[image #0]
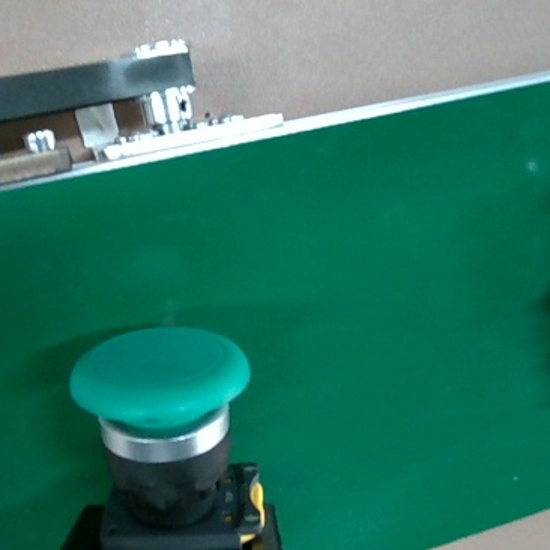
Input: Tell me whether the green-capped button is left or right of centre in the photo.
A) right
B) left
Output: B) left
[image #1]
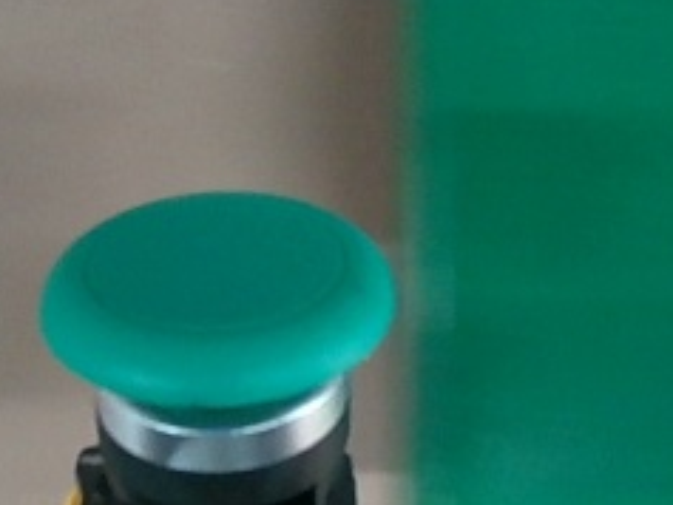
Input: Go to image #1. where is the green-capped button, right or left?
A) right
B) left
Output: B) left
